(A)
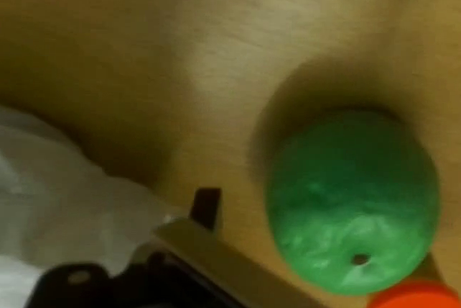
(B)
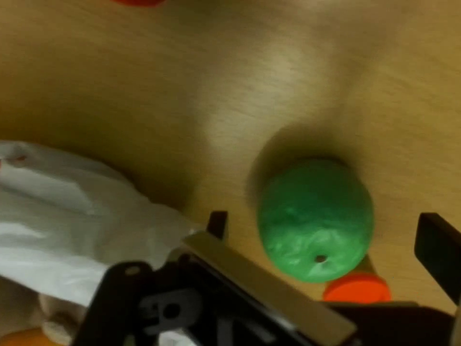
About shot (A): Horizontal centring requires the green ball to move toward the left.
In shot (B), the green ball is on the right.
